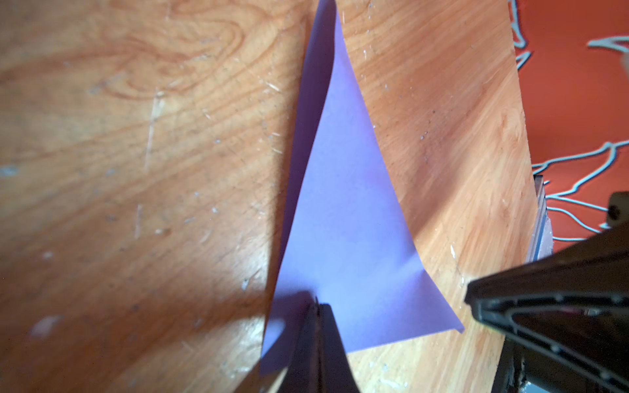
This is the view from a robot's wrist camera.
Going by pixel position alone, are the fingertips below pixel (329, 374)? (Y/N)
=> N.
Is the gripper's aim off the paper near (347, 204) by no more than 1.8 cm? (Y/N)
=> N
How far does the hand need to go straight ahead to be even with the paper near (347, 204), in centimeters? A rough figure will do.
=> About 3 cm along the axis.
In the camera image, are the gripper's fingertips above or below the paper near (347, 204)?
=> In the camera image, the gripper's fingertips are below the paper near (347, 204).
